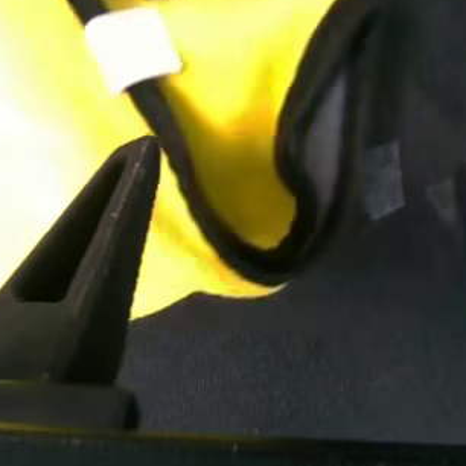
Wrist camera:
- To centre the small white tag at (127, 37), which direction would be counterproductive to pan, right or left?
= right
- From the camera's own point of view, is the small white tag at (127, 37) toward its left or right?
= left
